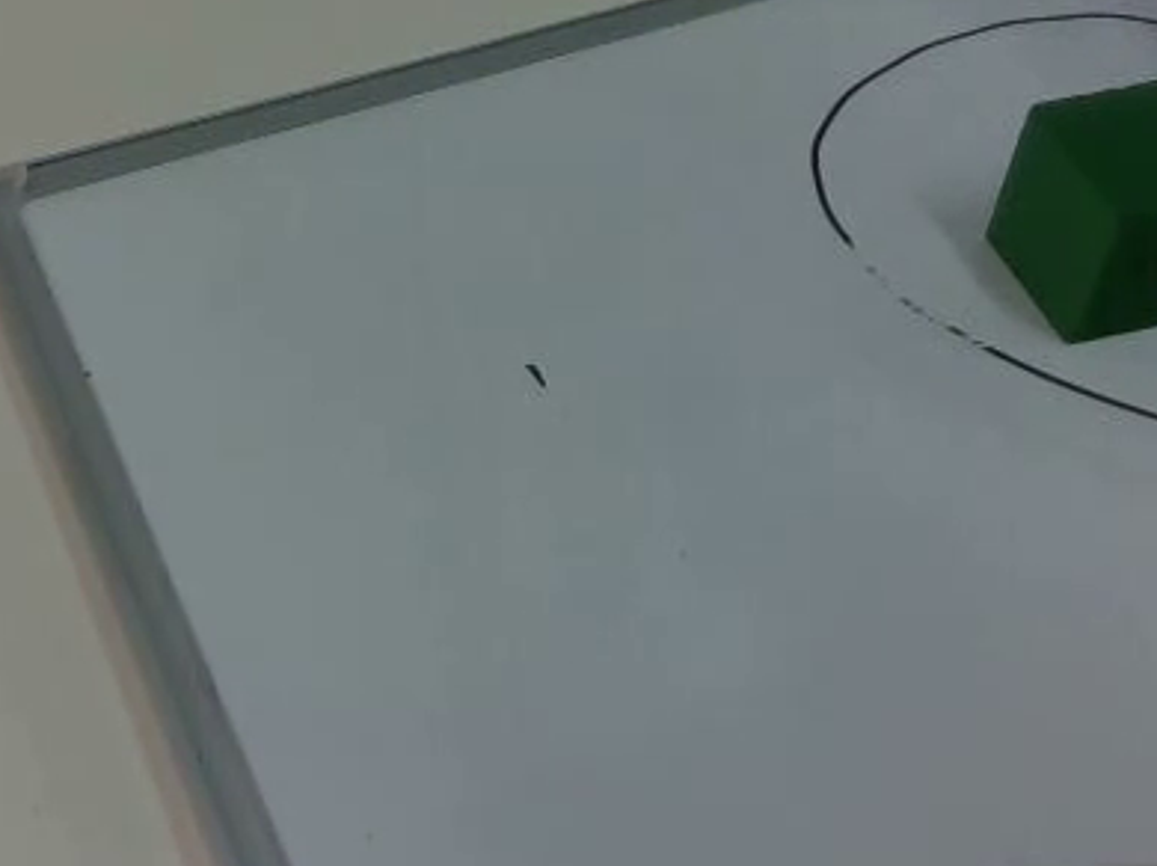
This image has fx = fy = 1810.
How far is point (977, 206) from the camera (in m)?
0.568
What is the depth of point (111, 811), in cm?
43.4
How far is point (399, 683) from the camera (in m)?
0.456
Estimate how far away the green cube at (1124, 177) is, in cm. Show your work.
Actual size ≈ 6.6 cm
Edges: (1108, 94), (1154, 323)
Apparent size = sqrt((1154 - 1108)^2 + (323 - 94)^2) = 234 px
Distance = focal length * actual size / apparent size = 1810 * 6.6 / 234 = 51.1 cm
